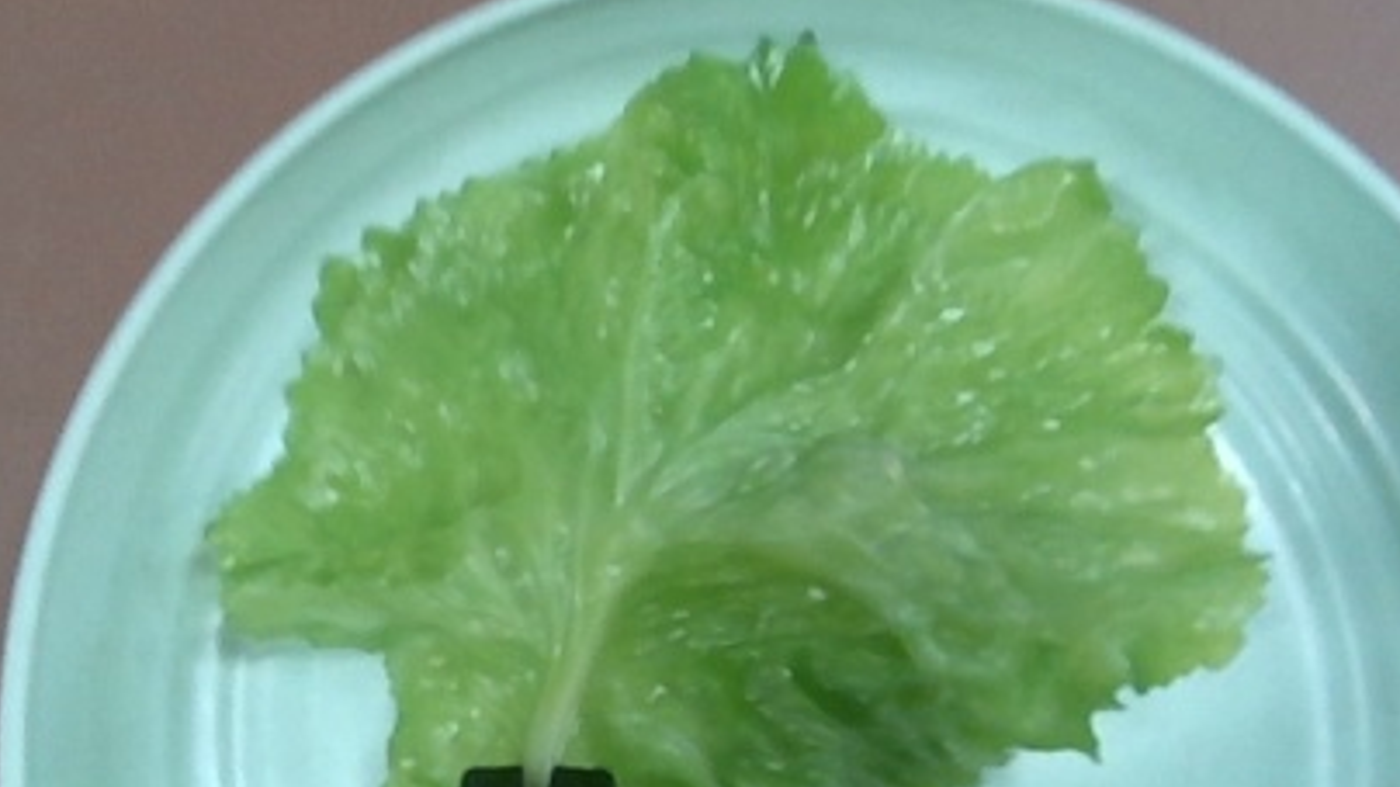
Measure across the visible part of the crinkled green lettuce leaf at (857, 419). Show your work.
Real size ≈ 10.9 cm
Opposite edges: (390, 671), (1144, 266)
Size in the image = √((1144 − 390)² + (671 − 266)²) = 856 px
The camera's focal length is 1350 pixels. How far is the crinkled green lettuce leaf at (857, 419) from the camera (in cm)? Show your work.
Depth = focal length × real size ÷ size in the image = 1350 × 10.9 ÷ 856 = 17.2 cm
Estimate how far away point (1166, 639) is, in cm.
16.0
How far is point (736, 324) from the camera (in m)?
0.171
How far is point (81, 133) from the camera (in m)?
0.212
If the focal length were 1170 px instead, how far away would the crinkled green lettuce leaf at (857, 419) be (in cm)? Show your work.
Depth = focal length × real size ÷ size in the image = 1170 × 10.9 ÷ 856 = 14.9 cm
